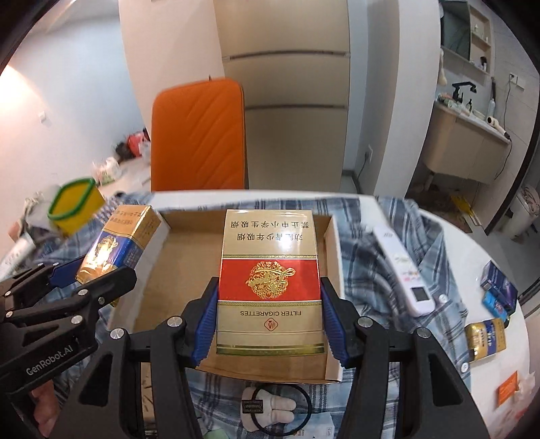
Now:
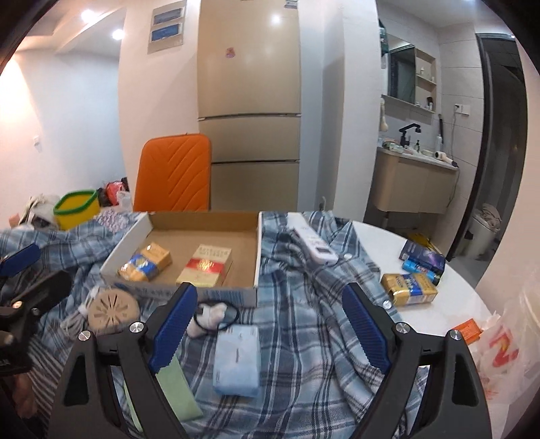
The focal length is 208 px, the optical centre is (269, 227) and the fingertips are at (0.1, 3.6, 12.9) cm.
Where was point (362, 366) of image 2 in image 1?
out of view
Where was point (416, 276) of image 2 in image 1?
[496, 325]
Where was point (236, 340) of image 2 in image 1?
out of view
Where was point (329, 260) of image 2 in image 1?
[427, 313]
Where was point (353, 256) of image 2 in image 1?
[447, 296]
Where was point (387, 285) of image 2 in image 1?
[471, 342]
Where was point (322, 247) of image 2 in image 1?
[417, 286]
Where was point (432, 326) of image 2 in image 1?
[487, 382]
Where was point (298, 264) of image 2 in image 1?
[386, 309]
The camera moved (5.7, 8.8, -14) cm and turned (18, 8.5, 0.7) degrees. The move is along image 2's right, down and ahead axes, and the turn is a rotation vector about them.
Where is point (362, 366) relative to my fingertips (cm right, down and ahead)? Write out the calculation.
Match in image 1: out of view, so can't triangulate
Depth by eye ≈ 15.5 cm
Right of the camera ≈ 9.1 cm
Down from the camera ≈ 13.6 cm
From the fingertips = (right, down, depth) - fingertips = (9.1, 13.6, 15.5) - (0.1, 3.6, 12.9) = (9.0, 10.0, 2.6) cm
Is that point where the fingertips would close? no
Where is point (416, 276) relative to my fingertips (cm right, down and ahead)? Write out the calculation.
Match in image 1: (496, 325)
Lens distortion: too large to triangulate
Depth by eye ≈ 25.5 cm
Right of the camera ≈ 22.7 cm
Down from the camera ≈ 7.4 cm
From the fingertips = (right, down, depth) - fingertips = (22.7, 7.4, 25.5) - (0.1, 3.6, 12.9) = (22.6, 3.8, 12.6) cm
Is that point where the fingertips would close? no
